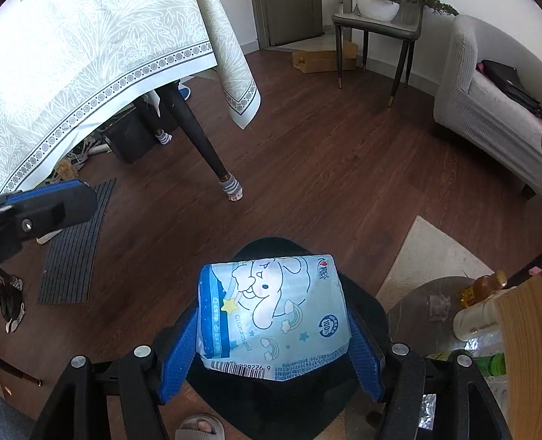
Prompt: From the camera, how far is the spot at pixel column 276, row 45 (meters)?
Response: I'd estimate 1.790 m.

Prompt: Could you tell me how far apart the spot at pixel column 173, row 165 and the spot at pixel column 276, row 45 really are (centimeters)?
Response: The distance is about 174.5 cm.

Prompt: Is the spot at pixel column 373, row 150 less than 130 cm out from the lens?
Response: yes

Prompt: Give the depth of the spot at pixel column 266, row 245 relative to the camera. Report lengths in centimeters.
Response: About 31.3 cm.

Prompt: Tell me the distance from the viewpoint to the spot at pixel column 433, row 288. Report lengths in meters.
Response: The camera is 0.382 m from the spot at pixel column 433, row 288.

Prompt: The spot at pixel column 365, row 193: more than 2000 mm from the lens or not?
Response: no

